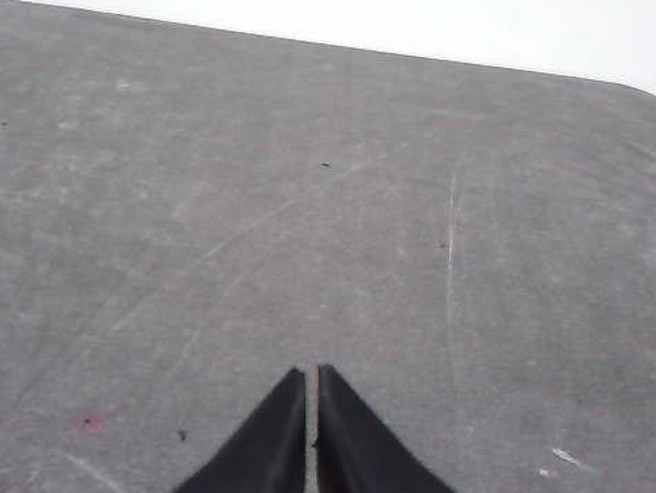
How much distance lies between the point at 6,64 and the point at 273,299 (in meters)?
0.359

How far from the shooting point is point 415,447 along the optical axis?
0.849ft

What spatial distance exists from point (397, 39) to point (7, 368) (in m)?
0.556

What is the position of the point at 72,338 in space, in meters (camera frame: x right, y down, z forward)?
(-0.114, 0.041, 0.279)

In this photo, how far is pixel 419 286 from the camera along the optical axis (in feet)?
1.149

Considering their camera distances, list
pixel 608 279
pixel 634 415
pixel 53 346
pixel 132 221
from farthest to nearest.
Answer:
pixel 608 279 → pixel 132 221 → pixel 634 415 → pixel 53 346

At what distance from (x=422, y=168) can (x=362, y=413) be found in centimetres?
38.5

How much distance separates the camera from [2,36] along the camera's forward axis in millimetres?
569

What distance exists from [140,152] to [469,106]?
1.049ft

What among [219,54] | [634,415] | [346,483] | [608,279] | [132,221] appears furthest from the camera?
[219,54]

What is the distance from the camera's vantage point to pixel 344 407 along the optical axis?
10.5 centimetres

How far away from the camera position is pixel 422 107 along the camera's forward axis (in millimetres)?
577

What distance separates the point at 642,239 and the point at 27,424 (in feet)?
1.269

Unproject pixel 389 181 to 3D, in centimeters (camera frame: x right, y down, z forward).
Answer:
(4.4, -4.7, 44.8)

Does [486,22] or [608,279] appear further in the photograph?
[486,22]

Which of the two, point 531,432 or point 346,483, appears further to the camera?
point 531,432

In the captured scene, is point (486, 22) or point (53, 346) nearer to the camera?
point (53, 346)

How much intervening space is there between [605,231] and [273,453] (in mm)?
398

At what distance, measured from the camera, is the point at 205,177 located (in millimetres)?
414

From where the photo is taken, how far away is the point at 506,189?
1.524 feet

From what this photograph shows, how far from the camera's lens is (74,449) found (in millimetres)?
233

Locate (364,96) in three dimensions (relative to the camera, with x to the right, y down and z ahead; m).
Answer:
(0.033, -0.139, 0.579)

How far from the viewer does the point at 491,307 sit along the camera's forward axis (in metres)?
0.344
